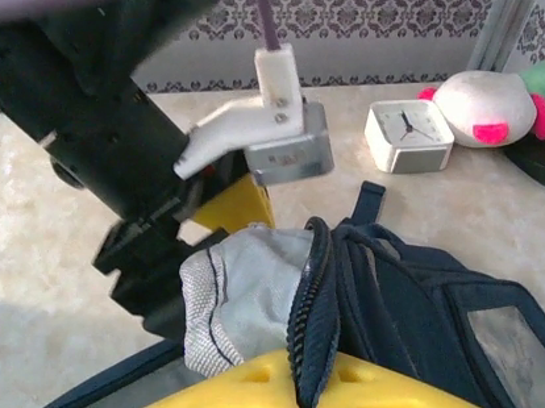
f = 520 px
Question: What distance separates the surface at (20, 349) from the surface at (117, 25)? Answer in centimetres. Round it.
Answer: About 31 centimetres

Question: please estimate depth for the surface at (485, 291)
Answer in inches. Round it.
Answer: About 17 inches

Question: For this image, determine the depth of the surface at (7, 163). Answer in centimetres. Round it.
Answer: About 55 centimetres

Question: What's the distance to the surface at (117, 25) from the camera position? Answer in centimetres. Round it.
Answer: About 20 centimetres

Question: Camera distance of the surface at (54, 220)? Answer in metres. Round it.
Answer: About 0.50 metres

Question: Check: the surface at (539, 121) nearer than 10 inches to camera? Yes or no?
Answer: No

